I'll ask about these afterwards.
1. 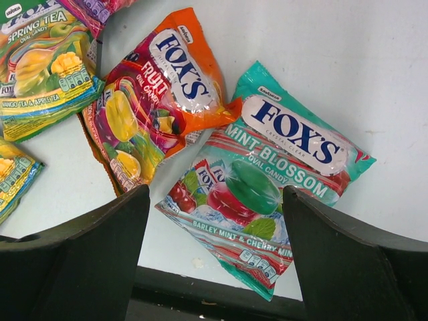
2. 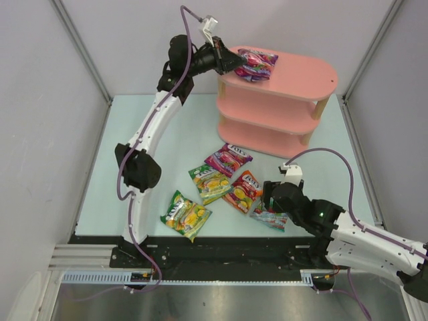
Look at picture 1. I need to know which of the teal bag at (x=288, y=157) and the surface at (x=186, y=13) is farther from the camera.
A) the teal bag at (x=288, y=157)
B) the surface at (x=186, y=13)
B) the surface at (x=186, y=13)
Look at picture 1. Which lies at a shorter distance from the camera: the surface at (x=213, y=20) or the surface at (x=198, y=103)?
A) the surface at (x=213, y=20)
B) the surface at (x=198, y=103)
B) the surface at (x=198, y=103)
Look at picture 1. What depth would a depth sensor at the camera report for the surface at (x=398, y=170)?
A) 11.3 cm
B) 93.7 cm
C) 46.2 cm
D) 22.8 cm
D) 22.8 cm
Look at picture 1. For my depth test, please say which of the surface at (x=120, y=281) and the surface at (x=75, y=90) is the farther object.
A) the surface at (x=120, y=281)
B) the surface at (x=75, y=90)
B) the surface at (x=75, y=90)
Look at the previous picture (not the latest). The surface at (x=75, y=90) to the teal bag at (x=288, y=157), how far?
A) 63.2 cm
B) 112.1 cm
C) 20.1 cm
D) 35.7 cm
C) 20.1 cm
